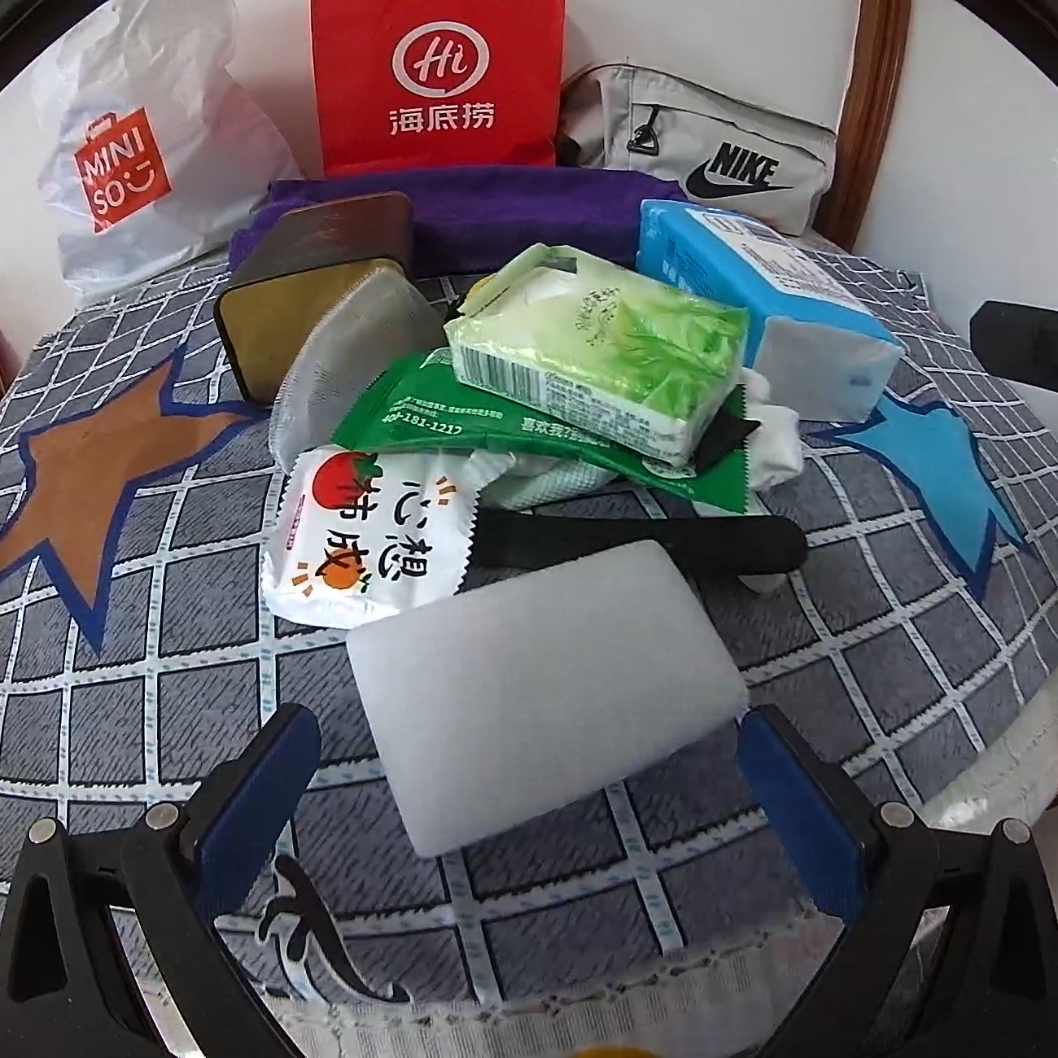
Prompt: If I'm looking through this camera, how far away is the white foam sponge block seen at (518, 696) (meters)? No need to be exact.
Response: 0.10

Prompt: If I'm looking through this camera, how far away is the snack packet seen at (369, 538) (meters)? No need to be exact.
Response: 0.13

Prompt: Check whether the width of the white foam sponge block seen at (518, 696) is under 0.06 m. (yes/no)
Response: Yes.

